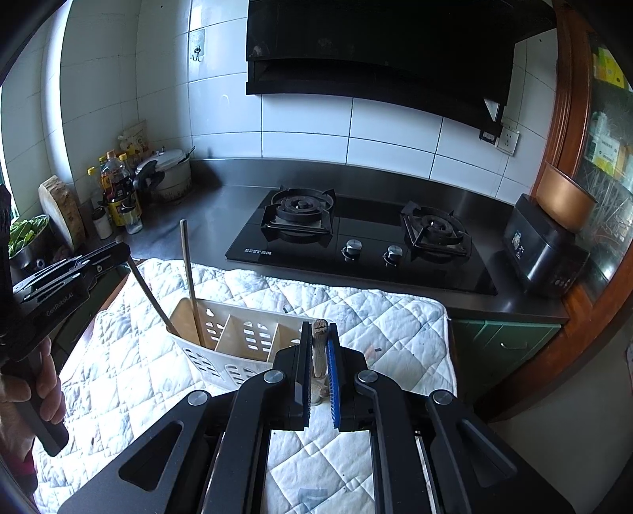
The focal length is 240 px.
### Figure out whether the spot at (242, 280) or the spot at (339, 218) is nearer the camera. Use a full sentence.
The spot at (339, 218) and the spot at (242, 280) differ in depth, and the closer of them is the spot at (242, 280).

### Find the distance between the spot at (196, 149) and the camera. A rough figure will do. Use a full sentence.
Measured from the camera, the spot at (196, 149) is 87 centimetres away.

### Camera-to-spot at (159, 327) range? A rough figure will do. Use a full sentence.
The distance from the camera to the spot at (159, 327) is 39 centimetres.

### Determine the distance from the spot at (442, 356) to the spot at (242, 280). A rough figure will do. Use a full sentence.
The spot at (442, 356) and the spot at (242, 280) sit about 42 centimetres from each other.

### Distance of the spot at (442, 356) from the lens? A rough figure will do. Use a full sentence.
The z-distance from the camera to the spot at (442, 356) is 38 centimetres.

### Tell me the distance between the camera and the spot at (201, 259). A rough figure will do. Use a full sentence.
From the lens, the spot at (201, 259) is about 58 centimetres away.

### Work out how far the spot at (288, 206) is from the camera's viewpoint. A rough figure will do. Use a full sentence.
In camera coordinates, the spot at (288, 206) has a depth of 71 centimetres.

### What is the distance between the spot at (288, 206) and the spot at (196, 149), measured point to point? A rough figure will do. Use a full sentence.
The spot at (288, 206) and the spot at (196, 149) sit about 57 centimetres from each other.

